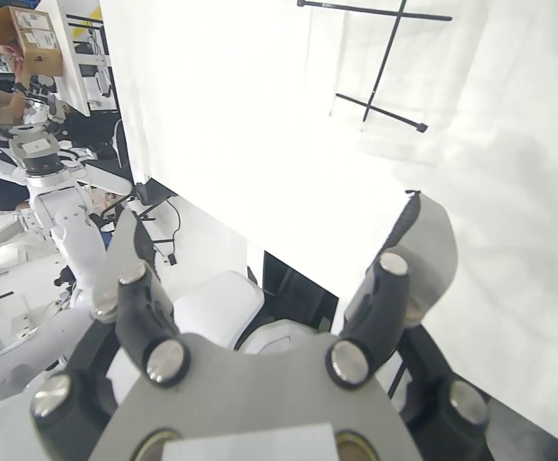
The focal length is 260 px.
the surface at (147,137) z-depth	53.0 centimetres.
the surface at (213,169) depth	37.8 centimetres.
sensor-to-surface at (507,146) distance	14.9 centimetres.
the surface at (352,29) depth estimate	17.5 centimetres.
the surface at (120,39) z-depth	45.8 centimetres.
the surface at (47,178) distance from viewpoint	45.6 centimetres.
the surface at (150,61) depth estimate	40.4 centimetres.
